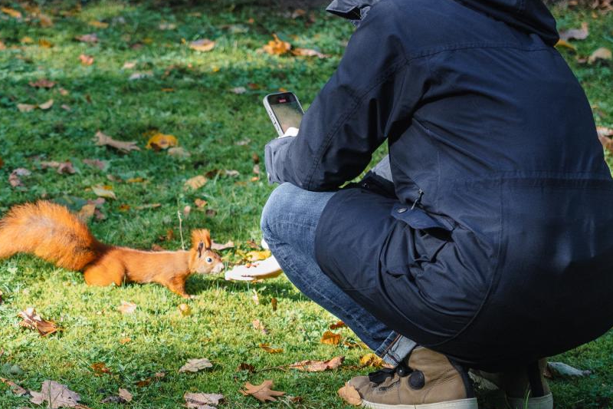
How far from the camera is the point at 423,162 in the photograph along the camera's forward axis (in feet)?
16.4

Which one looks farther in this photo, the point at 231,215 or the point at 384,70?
the point at 231,215

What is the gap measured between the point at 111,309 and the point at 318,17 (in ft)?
27.9

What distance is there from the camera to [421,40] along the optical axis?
4706mm

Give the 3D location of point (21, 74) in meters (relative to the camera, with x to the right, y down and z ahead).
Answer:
(-2.01, -0.92, 13.06)

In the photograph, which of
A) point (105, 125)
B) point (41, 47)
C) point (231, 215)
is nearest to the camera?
point (231, 215)

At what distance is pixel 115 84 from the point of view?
12970 millimetres

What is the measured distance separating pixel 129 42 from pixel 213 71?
1226mm

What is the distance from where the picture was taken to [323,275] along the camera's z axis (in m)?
5.84

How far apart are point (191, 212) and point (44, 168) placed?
3.70 feet

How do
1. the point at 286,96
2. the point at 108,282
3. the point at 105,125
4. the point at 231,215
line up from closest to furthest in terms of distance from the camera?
the point at 286,96 < the point at 108,282 < the point at 231,215 < the point at 105,125

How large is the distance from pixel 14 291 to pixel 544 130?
3.60 m

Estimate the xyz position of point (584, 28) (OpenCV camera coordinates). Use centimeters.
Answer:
(225, -143, 1505)

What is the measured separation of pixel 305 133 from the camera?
210 inches

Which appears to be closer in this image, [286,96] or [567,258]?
[567,258]

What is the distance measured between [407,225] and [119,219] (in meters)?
4.66

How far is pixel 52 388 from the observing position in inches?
239

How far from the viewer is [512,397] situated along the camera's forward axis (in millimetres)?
5920

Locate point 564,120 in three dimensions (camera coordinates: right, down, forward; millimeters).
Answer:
(663, -215, 4765)

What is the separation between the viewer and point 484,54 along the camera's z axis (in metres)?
4.72

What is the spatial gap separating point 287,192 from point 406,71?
1187mm

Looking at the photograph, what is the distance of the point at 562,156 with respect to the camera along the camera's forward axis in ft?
15.5
